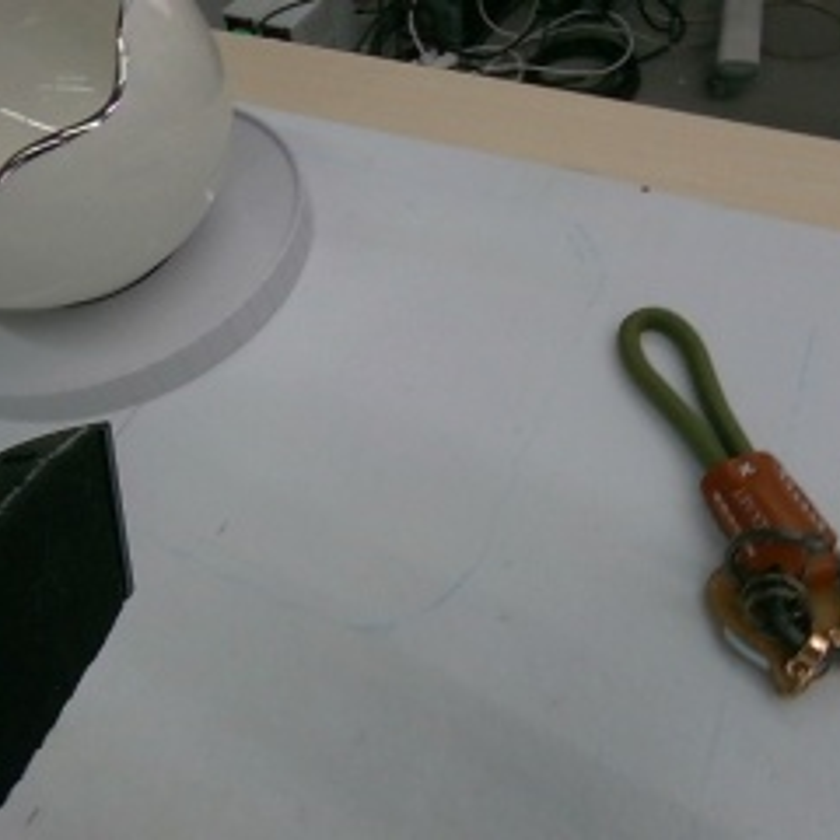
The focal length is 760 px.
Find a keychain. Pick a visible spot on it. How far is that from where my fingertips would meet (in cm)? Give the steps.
Where the fingertips would meet: pixel (462, 463), depth: about 11.2 cm
Keychain: pixel (792, 621), depth: about 18.7 cm
Forward = object depth - fingertip depth = 18.7 - 11.2 = 7.5 cm
Right of the fingertips: about 8.8 cm
Down from the fingertips: about 4.3 cm
Total distance = sqrt(forward^2 + right^2 + down^2) = sqrt(7.5^2 + 8.8^2 + 4.3^2) = 12.3 cm
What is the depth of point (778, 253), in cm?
27.0
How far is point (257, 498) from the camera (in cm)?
23.8
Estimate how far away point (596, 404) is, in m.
0.243
